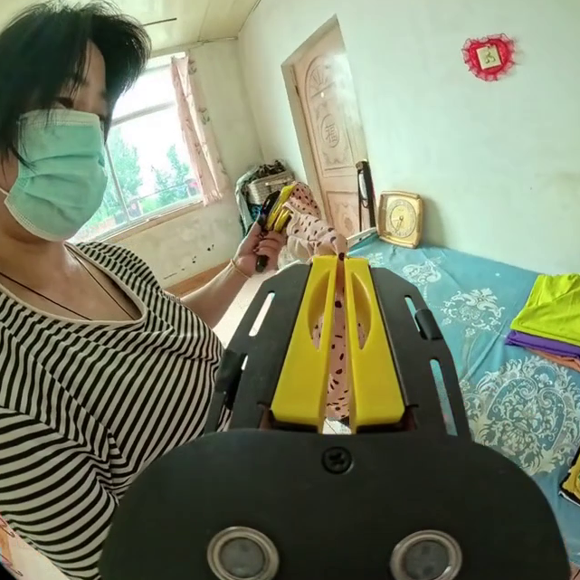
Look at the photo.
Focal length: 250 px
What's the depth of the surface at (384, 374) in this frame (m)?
Roughly 0.07 meters from the viewpoint.
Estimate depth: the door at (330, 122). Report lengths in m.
About 2.09 meters from the camera.
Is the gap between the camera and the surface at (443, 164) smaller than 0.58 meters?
no
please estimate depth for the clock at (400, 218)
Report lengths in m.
I'd say 1.65 meters.
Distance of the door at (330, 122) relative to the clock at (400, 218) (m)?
My estimate is 1.26 meters.
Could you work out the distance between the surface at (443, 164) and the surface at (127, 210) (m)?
My estimate is 4.13 meters.
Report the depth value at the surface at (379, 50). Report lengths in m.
Around 1.15 meters.
